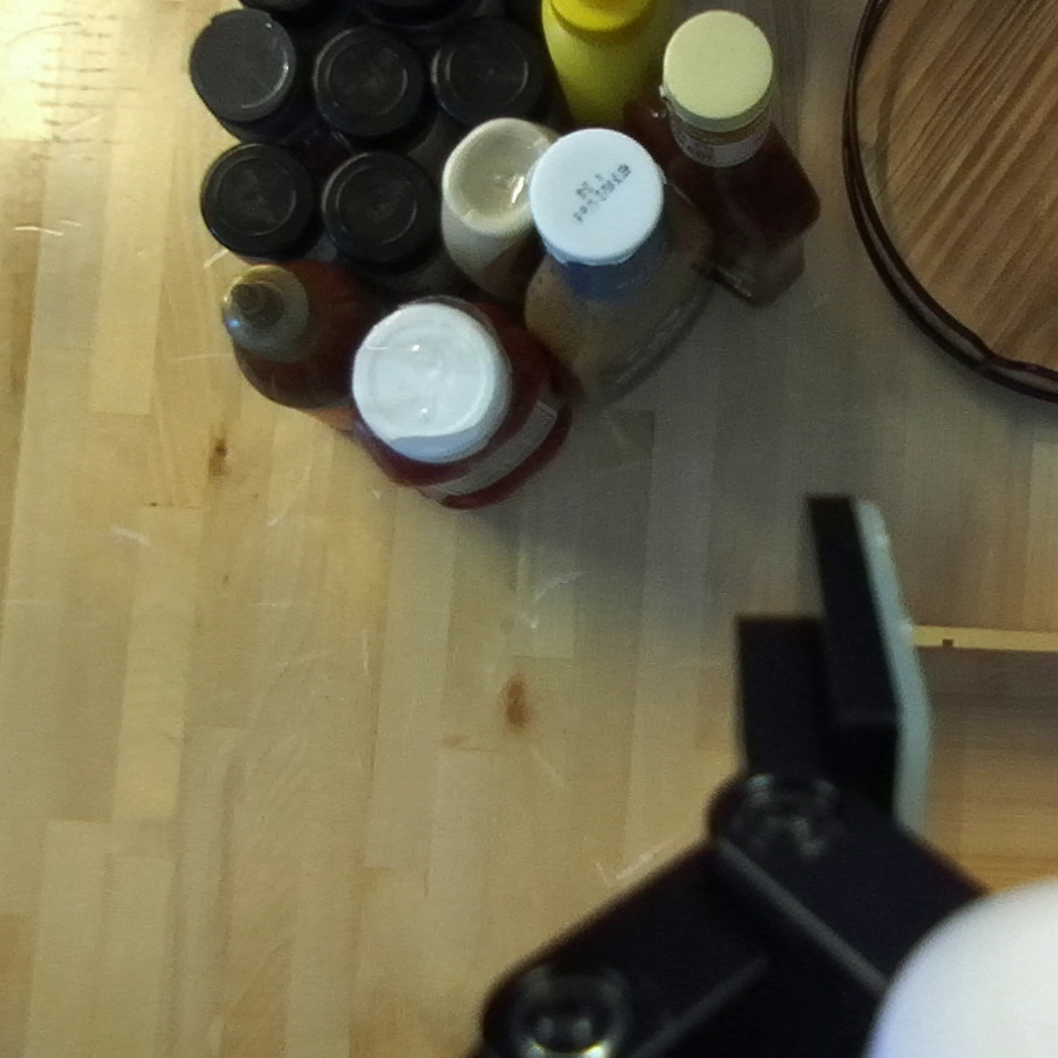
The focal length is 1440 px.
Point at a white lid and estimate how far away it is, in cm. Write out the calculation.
Location: (428, 373)
Edge pixels: (369, 331), (494, 432)
Size in pixels = sqrt((494 - 369)^2 + (432 - 331)^2) = 161 px
Physical size: about 5.5 cm
Depth = focal length * physical size / size in pixels = 1440 * 5.5 / 161 = 49.2 cm
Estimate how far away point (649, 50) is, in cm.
53.9
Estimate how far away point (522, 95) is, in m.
0.542
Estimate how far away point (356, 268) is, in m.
0.553
